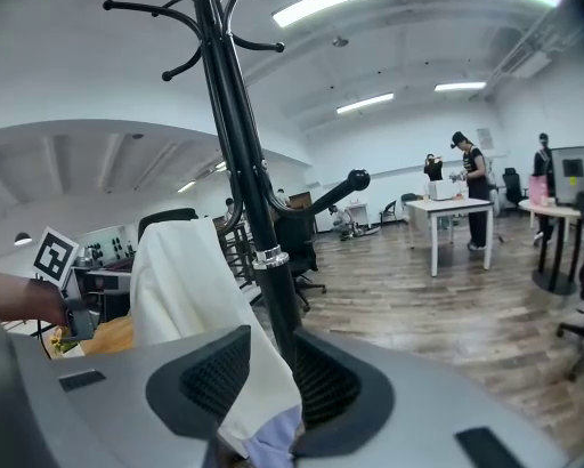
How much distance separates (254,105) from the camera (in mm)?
2767

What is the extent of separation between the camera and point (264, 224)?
0.224 meters

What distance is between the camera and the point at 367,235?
13.371 ft

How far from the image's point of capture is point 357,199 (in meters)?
4.855

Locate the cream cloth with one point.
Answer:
(184, 277)

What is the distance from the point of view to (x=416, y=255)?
232.8 cm

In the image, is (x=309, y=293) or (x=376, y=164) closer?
(x=309, y=293)

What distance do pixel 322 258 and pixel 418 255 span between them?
159.2cm

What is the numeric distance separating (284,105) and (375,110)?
238.9 centimetres

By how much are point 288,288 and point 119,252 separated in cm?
864.5

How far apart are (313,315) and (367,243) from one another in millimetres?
2385

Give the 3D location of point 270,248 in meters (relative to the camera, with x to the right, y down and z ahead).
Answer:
(-0.028, 0.019, 0.226)

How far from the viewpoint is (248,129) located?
208 mm

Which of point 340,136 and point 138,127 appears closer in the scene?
point 138,127

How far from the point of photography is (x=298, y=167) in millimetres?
5272

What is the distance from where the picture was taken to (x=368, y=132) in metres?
4.210

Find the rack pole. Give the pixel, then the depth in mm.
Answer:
(240, 151), 210 mm

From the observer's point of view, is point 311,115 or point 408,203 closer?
point 408,203

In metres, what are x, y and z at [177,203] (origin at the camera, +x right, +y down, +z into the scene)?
(-3.620, -1.023, 4.803)
